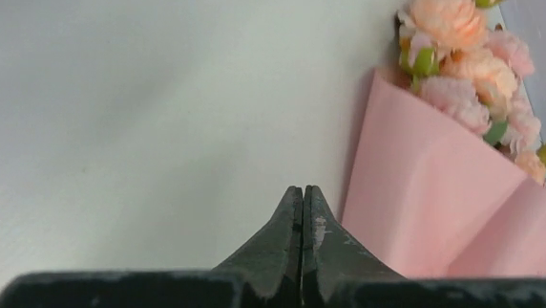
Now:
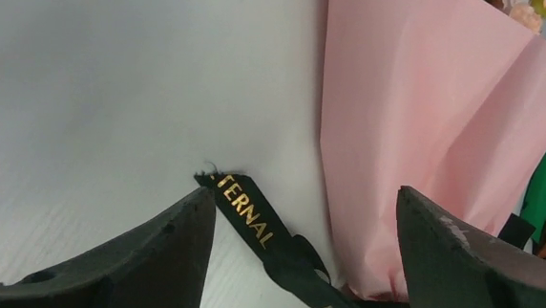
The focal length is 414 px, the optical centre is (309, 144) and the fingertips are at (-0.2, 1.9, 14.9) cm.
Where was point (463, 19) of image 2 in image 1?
[469, 159]
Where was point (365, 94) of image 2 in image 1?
[382, 209]
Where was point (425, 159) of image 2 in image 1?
[429, 266]
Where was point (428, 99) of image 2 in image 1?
[435, 220]
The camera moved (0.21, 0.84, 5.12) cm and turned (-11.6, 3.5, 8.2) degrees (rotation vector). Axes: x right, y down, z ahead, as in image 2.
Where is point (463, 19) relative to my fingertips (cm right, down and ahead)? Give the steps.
Match in image 1: (469, 159)
Lens distortion: small
Corrected for the turn = (469, 159) rotated by (11.6, -3.5, -8.2) degrees = (438, 54)
Shift in y = 54 - 19 = 35 px
Pixels from centre = 54 - 144 = -90 px
Depth = (focal length * move down - pixels from centre * move ahead) / shift = (414 * 0.84 - (-90) * 5.12) / 35 = (347.76 - (-460.8)) / 35 = 808.56 / 35 = 23.1 cm
Right of the camera = (x - centre x) * depth / focal length = (463 - 309) * 23.1 / 414 = 8.6 cm
Down from the camera = (y - centre y) * depth / focal length = (19 - 144) * 23.1 / 414 = -7.0 cm
From the fingertips = (right, down, depth) - fingertips = (8.6, -7.0, 23.1) - (-0.2, 1.9, 14.9) = (8.8, -8.9, 8.2) cm
If I closed now, would that point be between the fingertips? no
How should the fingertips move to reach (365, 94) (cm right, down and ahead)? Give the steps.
Match in image 1: (382, 209)
Lens distortion: small
Corrected for the turn = (382, 209) rotated by (11.6, -3.5, -8.2) degrees = (358, 116)
Shift in y = 116 - 94 = 22 px
Pixels from centre = 116 - 144 = -28 px
Depth = (focal length * move down - pixels from centre * move ahead) / shift = (414 * 0.84 - (-28) * 5.12) / 22 = (347.76 - (-143.36)) / 22 = 491.12 / 22 = 22.3 cm
Right of the camera = (x - centre x) * depth / focal length = (365 - 309) * 22.3 / 414 = 3.0 cm
Down from the camera = (y - centre y) * depth / focal length = (94 - 144) * 22.3 / 414 = -2.7 cm
From the fingertips = (right, down, depth) - fingertips = (3.0, -2.7, 22.3) - (-0.2, 1.9, 14.9) = (3.2, -4.6, 7.4) cm
If I closed now, would that point be between the fingertips? no
